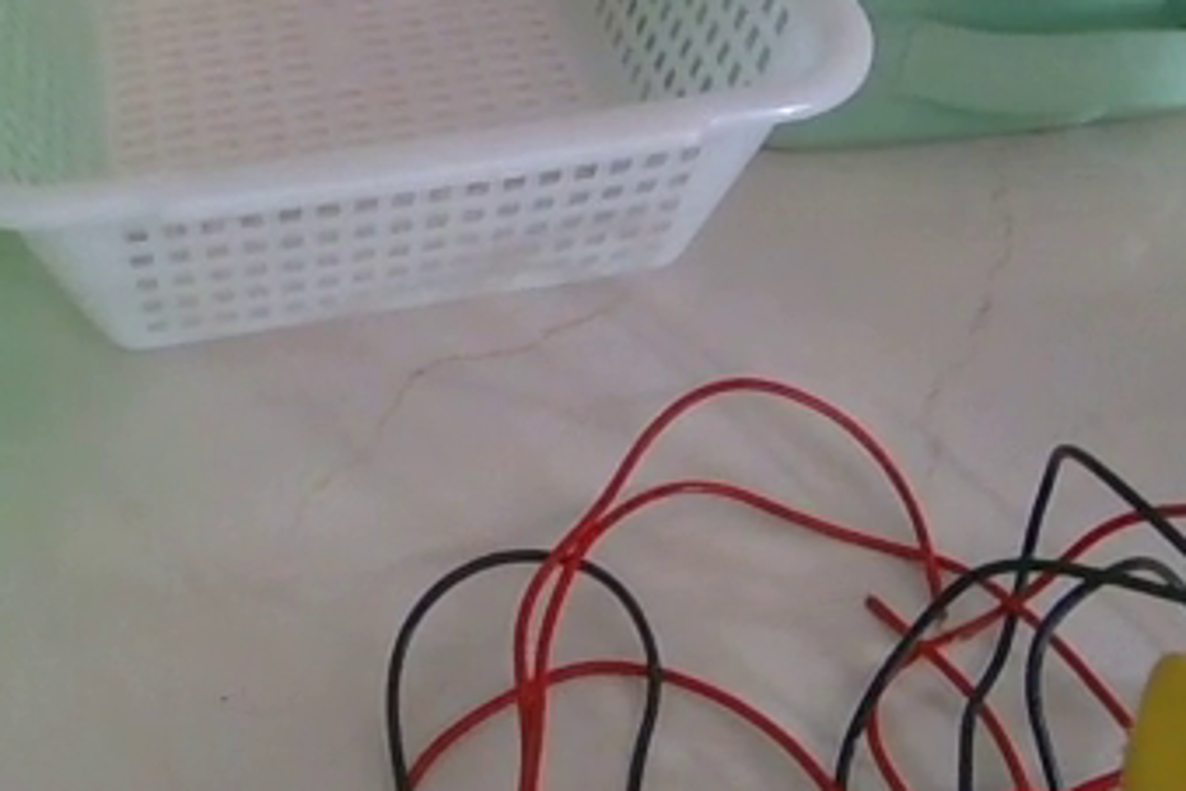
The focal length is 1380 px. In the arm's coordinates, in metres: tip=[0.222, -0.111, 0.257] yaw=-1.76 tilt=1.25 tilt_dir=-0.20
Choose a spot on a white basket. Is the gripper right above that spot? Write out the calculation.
White basket: pixel (341, 257)
Going straight down, the gripper lands: below the image
Error right in the image ~ -0.020 m
Error up in the image ~ 0.226 m
Image right, in the arm's axes = (cos(yaw), sin(yaw)) = (cos(-1.76), sin(-1.76)) = (-0.188, -0.982)
Image up, in the arm's axes = (-sin(yaw), cos(yaw)) = (0.982, -0.188)
Move = error right * image right + error up * image up = -0.020 * (-0.188, -0.982) + 0.226 * (0.982, -0.188) = (0.226, -0.023) m
Target = tip + move = (0.222, -0.111) + (0.226, -0.023) = (0.448, -0.134) m
Distance to move = sqrt(0.226**2 + (-0.023)**2) = 0.227 m
Lined up (within 0.02 m)? 0.227 >= 0.02, so no
